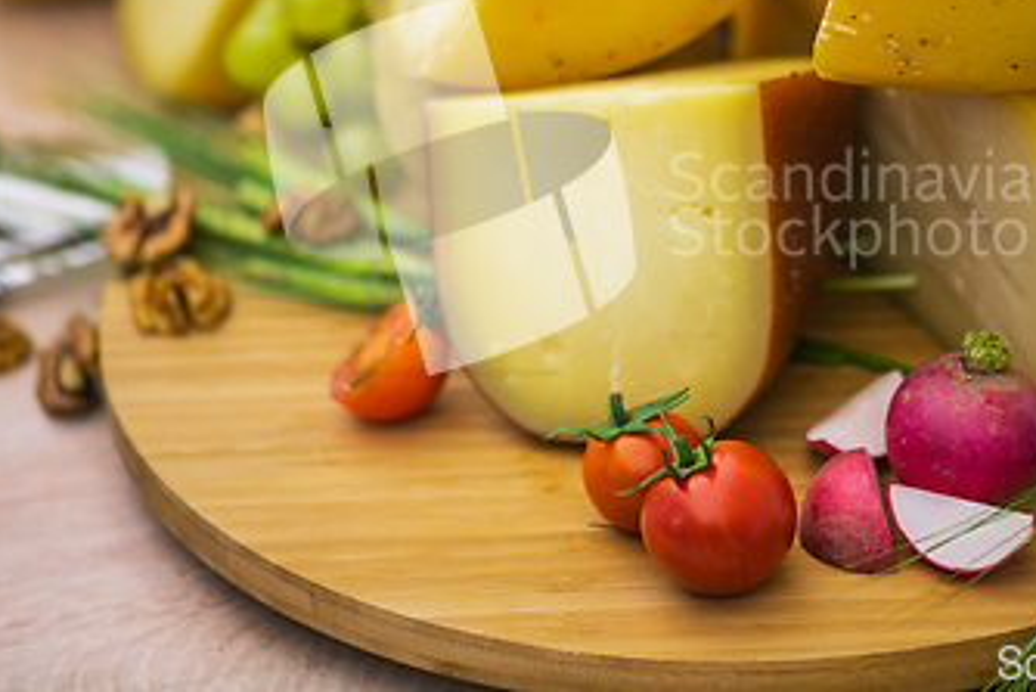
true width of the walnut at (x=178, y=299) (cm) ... 2.4
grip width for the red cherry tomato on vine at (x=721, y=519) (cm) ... 3.0
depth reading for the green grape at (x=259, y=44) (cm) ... 55.0
